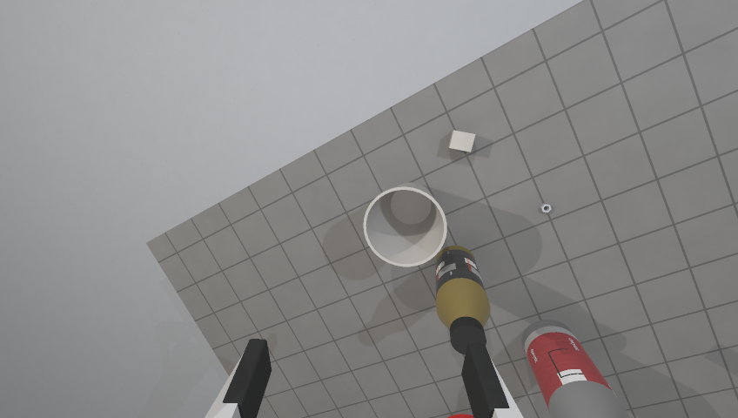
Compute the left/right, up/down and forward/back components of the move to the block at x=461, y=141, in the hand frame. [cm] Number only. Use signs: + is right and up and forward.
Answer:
10.7, 2.3, 27.8
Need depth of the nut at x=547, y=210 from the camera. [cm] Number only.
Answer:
38.4
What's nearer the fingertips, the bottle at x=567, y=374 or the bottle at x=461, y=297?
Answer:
bottle at x=461, y=297
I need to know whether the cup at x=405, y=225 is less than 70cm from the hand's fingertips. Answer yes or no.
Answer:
yes
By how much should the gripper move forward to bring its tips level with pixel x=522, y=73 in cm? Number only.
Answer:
30.2
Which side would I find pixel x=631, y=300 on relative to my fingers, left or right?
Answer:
right
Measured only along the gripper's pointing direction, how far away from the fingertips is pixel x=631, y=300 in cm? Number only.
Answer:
22.2
